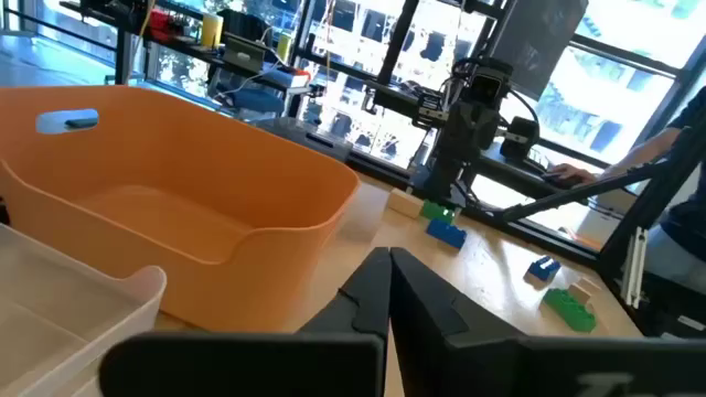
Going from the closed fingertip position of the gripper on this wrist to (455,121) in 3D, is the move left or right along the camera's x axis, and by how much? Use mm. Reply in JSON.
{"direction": "right", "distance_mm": 148}

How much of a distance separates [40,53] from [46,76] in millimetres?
760

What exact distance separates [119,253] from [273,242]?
0.115m

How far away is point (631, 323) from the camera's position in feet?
1.829

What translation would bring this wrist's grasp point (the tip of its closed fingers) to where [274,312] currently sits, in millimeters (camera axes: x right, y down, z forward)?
(-75, 68, 170)

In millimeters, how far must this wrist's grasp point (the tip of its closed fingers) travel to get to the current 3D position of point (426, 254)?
444

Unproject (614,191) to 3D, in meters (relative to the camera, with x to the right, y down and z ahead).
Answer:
(0.532, -0.022, 0.727)

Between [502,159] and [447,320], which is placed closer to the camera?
[447,320]

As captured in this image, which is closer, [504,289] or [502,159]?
[504,289]

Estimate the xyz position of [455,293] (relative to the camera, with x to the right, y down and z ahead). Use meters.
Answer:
(0.021, 0.019, 0.074)

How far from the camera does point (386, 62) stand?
4.015ft

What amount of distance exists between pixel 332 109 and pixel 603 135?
256.5 centimetres

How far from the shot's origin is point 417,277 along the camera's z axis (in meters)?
0.083

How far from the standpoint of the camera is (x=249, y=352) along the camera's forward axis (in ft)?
0.115

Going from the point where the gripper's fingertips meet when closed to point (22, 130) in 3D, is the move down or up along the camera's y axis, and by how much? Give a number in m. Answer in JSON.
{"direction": "up", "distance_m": 0.077}

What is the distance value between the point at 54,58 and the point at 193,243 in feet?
14.187

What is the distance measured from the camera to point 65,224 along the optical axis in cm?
23.9

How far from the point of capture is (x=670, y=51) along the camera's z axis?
297.3 cm

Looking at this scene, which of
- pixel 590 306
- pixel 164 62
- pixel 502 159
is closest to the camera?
pixel 590 306

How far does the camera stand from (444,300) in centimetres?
7.1

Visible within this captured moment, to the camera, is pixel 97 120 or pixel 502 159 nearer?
pixel 97 120

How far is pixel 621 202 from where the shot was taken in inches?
28.77

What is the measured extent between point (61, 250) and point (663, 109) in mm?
4122

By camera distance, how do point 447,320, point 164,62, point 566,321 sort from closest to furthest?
point 447,320, point 566,321, point 164,62

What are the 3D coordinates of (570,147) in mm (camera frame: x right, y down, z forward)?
(2036, -521, 3362)

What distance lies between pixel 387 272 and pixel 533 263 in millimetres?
623

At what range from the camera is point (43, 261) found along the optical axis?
0.795 ft
